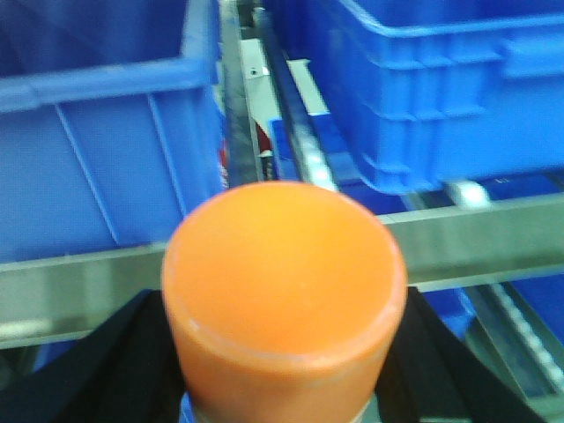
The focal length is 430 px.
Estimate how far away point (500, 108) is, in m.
0.40
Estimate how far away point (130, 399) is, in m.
0.08
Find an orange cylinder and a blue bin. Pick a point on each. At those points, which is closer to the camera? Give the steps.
Orange cylinder: pixel (285, 275), depth ≈ 8.1 cm
Blue bin: pixel (110, 125), depth ≈ 31.5 cm
Comparison: 8.1 < 31.5
Answer: orange cylinder
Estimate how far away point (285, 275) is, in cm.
8.1
